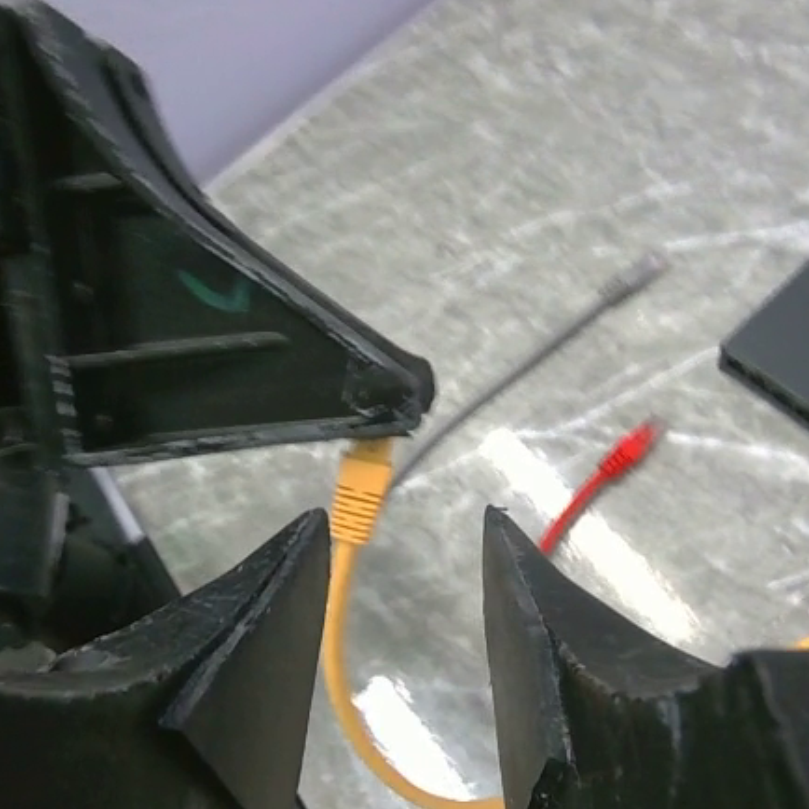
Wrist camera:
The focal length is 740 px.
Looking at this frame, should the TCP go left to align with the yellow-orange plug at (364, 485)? yes
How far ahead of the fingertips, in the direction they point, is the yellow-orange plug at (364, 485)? 27mm from the fingertips.
